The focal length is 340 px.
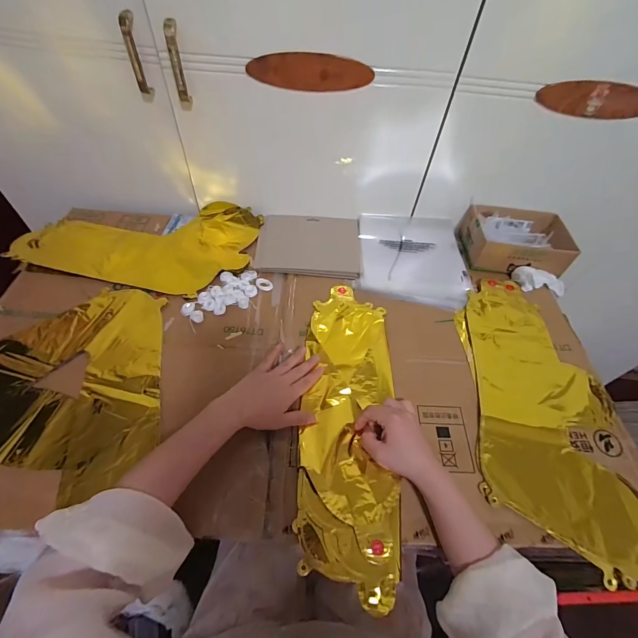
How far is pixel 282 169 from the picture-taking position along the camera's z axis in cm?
67.9

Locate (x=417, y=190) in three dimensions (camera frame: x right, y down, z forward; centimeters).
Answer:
(20.3, -26.7, 69.4)

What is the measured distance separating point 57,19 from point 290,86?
0.400 meters

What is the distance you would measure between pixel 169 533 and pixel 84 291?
1.470 ft

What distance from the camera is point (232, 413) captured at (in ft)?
1.385

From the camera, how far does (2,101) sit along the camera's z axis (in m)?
0.649

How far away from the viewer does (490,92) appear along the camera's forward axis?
569mm

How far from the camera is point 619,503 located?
43.8 cm

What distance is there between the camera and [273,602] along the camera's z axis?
440mm

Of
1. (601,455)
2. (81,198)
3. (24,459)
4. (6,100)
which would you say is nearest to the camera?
(24,459)

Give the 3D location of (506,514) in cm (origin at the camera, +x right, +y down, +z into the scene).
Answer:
(23.6, 24.6, 42.3)

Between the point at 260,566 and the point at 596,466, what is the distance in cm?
48.6

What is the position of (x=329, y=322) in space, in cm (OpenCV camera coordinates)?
(1.8, 0.6, 57.0)

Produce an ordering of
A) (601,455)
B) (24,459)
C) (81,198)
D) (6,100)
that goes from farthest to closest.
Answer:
(81,198) > (6,100) > (601,455) > (24,459)

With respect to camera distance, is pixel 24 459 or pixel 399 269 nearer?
pixel 24 459

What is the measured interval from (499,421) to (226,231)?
0.600 m

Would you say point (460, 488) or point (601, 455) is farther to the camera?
point (601, 455)

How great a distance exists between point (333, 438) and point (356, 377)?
101 millimetres

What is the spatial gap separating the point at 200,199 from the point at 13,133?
1.320 ft

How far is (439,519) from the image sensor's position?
0.389 m

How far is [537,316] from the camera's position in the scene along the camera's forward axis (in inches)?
24.08

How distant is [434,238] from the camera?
0.780 m

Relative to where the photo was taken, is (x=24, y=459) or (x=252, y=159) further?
(x=252, y=159)
